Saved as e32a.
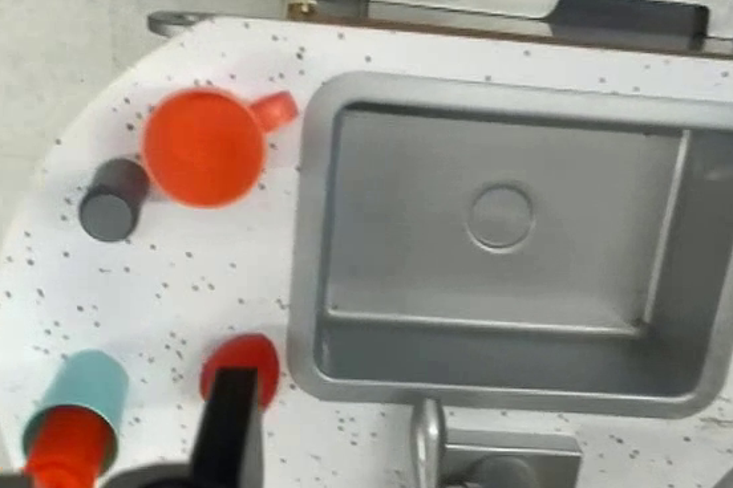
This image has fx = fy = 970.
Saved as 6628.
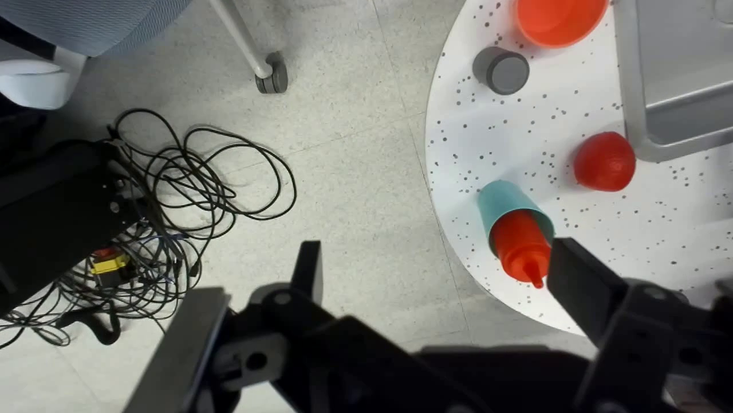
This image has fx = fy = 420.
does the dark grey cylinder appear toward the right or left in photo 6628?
right
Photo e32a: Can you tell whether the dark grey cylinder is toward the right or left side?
left
